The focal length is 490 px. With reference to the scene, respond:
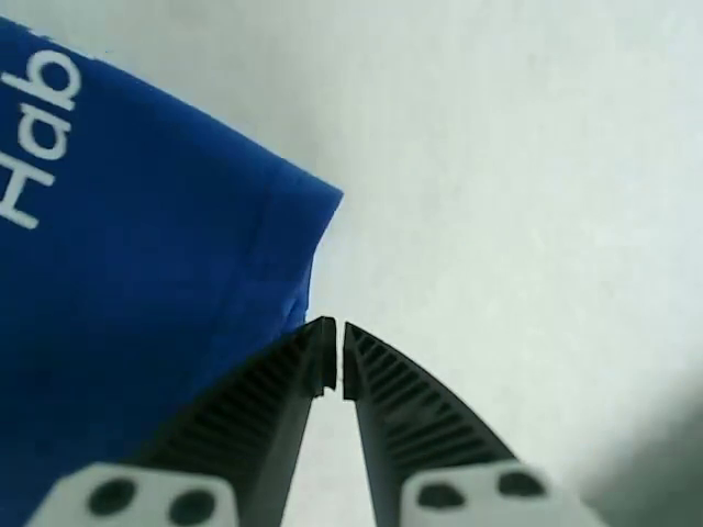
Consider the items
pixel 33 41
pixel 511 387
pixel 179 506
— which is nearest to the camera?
pixel 179 506

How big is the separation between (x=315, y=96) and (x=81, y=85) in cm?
6.5

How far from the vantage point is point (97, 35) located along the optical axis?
14.6 centimetres

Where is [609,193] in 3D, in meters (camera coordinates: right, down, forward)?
(0.080, -0.023, 0.161)

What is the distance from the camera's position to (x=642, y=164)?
160 millimetres

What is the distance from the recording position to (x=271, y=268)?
0.491 feet

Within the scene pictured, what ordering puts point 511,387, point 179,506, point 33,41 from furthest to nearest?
1. point 511,387
2. point 33,41
3. point 179,506

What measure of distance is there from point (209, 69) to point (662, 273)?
6.30 inches

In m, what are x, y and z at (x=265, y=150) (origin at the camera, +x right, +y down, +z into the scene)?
(-0.029, -0.034, 0.149)

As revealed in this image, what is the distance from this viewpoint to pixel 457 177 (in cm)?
15.8

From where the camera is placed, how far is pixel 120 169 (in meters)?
0.142

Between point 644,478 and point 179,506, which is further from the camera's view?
point 644,478

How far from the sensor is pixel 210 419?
0.305 ft

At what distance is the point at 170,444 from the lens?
0.087 metres

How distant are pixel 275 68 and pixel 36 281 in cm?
9.4

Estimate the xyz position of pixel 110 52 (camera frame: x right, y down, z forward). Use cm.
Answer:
(-7.5, -6.3, 14.7)

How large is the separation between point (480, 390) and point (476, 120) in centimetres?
9.0

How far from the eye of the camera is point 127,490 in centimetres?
7.3

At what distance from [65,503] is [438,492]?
54 mm

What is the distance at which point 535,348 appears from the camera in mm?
170

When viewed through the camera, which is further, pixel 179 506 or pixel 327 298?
pixel 327 298

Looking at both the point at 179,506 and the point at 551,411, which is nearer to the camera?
the point at 179,506

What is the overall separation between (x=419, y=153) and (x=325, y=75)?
0.037 meters
